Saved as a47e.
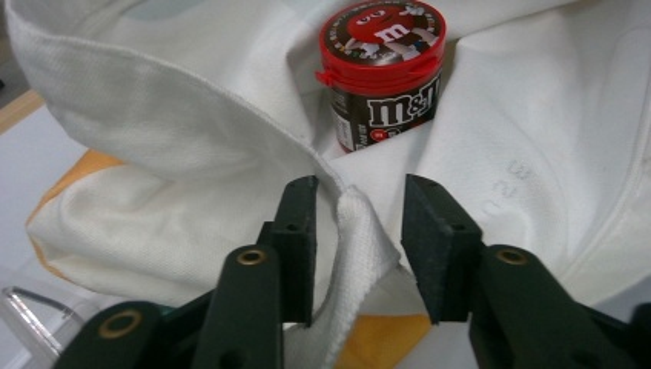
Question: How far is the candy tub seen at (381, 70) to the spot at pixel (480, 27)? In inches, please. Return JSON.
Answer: {"result_in": 4.3}

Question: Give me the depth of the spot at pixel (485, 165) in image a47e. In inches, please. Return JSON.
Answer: {"result_in": 6.1}

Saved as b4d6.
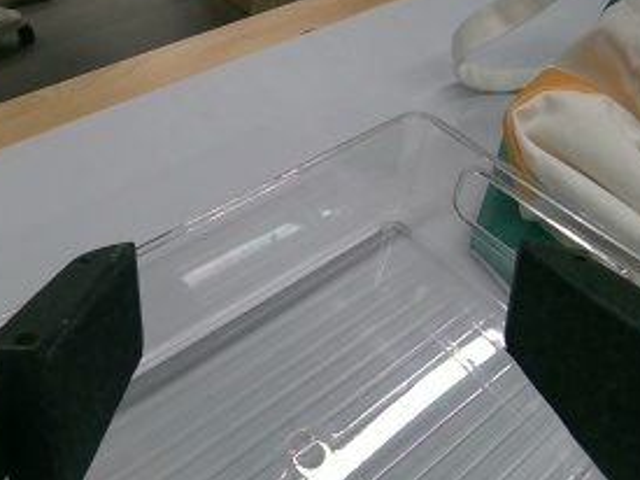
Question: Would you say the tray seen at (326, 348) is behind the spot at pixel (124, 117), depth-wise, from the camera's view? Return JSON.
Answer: {"result": false}

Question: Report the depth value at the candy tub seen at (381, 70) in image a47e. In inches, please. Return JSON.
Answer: {"result_in": 6.0}

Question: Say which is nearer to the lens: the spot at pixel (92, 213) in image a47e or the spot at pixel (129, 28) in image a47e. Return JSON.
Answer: {"result": "spot at pixel (92, 213) in image a47e"}

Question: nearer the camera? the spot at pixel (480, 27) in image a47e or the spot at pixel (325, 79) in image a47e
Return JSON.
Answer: {"result": "spot at pixel (325, 79) in image a47e"}

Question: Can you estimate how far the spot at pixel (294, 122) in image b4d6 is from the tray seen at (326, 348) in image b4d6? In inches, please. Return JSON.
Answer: {"result_in": 7.2}

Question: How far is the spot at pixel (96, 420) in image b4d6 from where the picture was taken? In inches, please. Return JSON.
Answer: {"result_in": 3.0}

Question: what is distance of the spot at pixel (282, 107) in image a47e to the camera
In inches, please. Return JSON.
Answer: {"result_in": 7.3}

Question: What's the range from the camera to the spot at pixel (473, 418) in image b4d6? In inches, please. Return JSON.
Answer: {"result_in": 9.0}

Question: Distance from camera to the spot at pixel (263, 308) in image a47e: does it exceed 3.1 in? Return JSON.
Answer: {"result": false}

